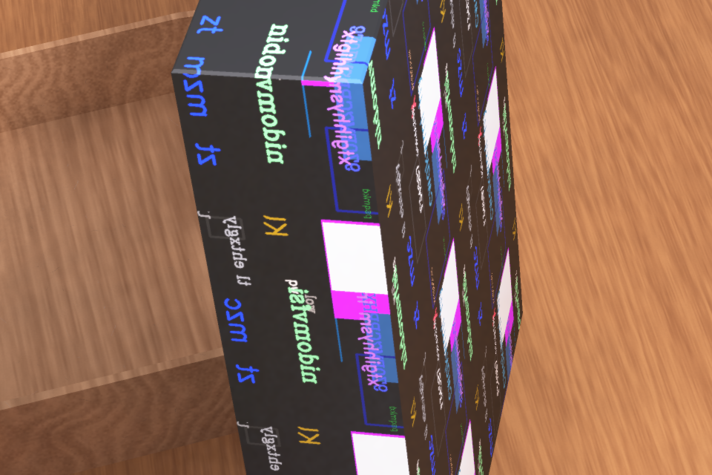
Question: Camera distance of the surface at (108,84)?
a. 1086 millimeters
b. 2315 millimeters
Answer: a

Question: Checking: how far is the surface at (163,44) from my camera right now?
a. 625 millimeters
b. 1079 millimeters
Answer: b

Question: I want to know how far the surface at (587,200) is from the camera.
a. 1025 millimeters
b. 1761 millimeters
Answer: a

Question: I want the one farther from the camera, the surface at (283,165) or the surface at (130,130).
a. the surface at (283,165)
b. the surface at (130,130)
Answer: b

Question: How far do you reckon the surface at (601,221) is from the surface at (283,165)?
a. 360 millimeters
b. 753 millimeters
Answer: a

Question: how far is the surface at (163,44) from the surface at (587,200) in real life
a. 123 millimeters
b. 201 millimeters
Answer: b

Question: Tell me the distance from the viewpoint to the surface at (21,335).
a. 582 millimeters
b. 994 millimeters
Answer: b

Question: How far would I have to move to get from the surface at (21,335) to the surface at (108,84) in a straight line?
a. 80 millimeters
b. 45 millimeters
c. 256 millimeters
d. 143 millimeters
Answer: d

